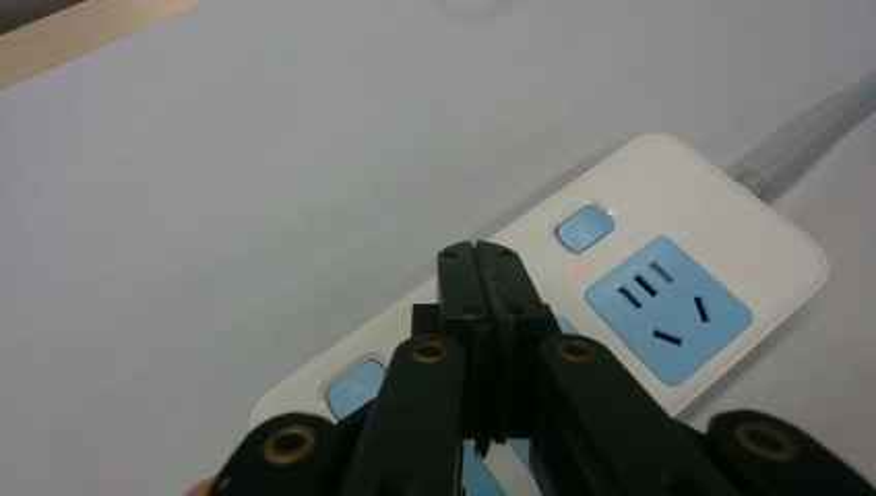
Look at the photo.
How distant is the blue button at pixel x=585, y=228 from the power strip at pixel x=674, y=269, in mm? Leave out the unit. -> 29
